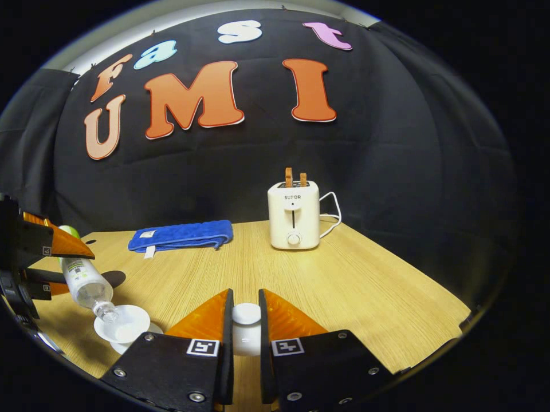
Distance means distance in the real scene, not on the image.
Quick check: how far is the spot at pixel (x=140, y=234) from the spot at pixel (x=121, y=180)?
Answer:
roughly 29.6 cm
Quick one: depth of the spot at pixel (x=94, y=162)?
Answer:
roughly 53.5 cm
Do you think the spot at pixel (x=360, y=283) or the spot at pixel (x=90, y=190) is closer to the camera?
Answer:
the spot at pixel (x=360, y=283)
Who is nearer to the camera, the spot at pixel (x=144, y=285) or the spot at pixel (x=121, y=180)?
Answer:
the spot at pixel (x=144, y=285)
